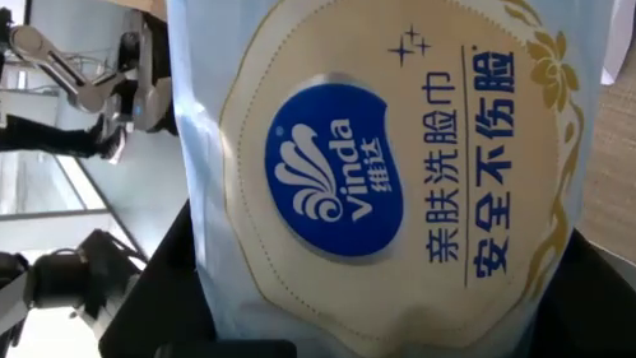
<question>I'd like to know which is nearer the camera: the pack at pixel (383,152) or pixel (93,287). Answer in a sentence.</question>
<answer>Of pixel (93,287) and the pack at pixel (383,152), the one nearer the lens is the pack at pixel (383,152).</answer>
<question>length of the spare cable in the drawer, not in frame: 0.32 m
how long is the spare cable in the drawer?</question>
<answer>The spare cable is 0.32 m long.</answer>
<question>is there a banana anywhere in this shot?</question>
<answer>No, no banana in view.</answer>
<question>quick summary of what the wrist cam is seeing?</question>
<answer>A light blue and beige Vinda face towel pack fills most of the view between dark gripper parts, with robotic equipment and a person's leg in the background at left, all turned sideways.</answer>
<question>Would pixel (277,116) be more than 8 centimetres from the camera in this shot?</question>
<answer>no</answer>
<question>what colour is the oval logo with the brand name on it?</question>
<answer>The logo is dark blue.</answer>
